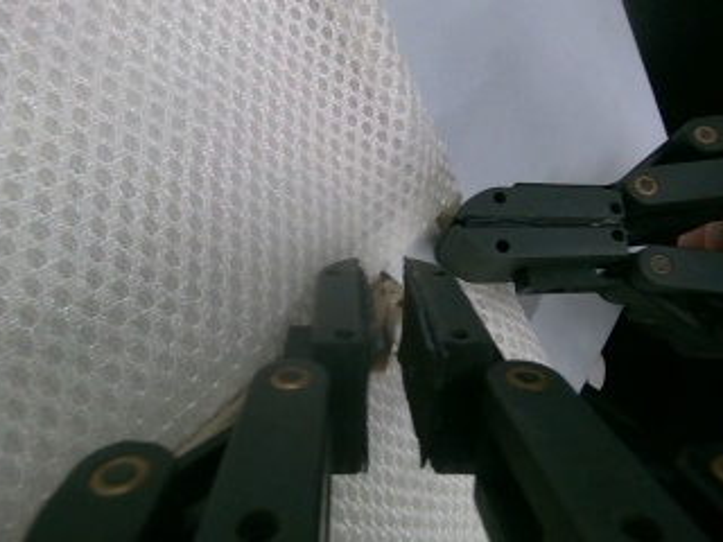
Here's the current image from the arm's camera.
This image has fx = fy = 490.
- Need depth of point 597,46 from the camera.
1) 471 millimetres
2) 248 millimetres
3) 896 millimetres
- 2
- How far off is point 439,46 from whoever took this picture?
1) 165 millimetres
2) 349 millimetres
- 1
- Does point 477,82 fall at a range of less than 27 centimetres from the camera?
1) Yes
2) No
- 1
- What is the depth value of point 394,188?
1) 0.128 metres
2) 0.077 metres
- 1
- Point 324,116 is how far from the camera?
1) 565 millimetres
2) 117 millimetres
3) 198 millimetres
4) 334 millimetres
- 2
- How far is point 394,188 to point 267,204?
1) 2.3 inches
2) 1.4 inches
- 2
